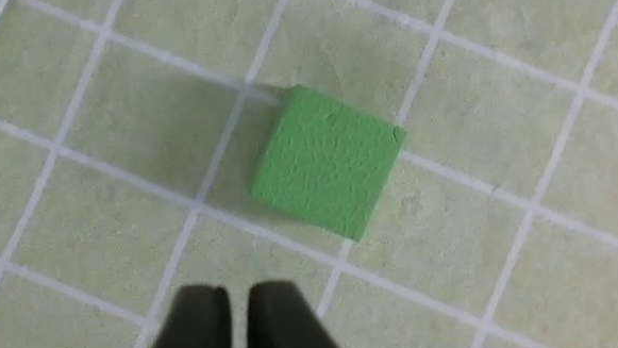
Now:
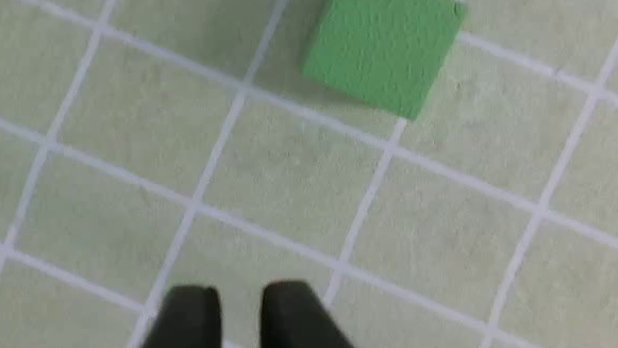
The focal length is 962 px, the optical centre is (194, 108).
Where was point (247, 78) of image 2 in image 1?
[199, 196]
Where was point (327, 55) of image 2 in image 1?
[274, 179]
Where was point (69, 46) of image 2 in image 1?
[25, 167]
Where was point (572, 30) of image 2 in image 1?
[509, 149]
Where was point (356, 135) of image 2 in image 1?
[306, 252]
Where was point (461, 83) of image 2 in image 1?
[405, 200]
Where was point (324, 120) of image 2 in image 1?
[275, 238]
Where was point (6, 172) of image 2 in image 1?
out of view
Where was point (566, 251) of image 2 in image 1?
out of view
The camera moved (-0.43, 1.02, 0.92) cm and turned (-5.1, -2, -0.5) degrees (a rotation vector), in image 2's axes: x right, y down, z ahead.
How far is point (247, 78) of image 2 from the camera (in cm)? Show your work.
Same point in image 1: (199, 196)
Lens distortion: small
Without the rotation = (199, 196) rotated by (5.1, 2, 0.5) degrees = (232, 110)
Shift in y = 110 - 78 = 32 px
Pixels from centre = 110 - 108 = 2 px
Depth = (focal length * move down - pixels from centre * move ahead) / shift = (962 * 1.02 - 2 * 0.92) / 32 = (981.24 - 1.84) / 32 = 979.4 / 32 = 30.6 cm
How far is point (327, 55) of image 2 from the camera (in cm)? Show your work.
Same point in image 1: (274, 179)
Lens distortion: small
Without the rotation = (274, 179) rotated by (5.1, 2, 0.5) degrees = (307, 94)
Shift in y = 94 - 55 = 39 px
Pixels from centre = 94 - 108 = -14 px
Depth = (focal length * move down - pixels from centre * move ahead) / shift = (962 * 1.02 - (-14) * 0.92) / 39 = (981.24 - (-12.88)) / 39 = 994.12 / 39 = 25.5 cm
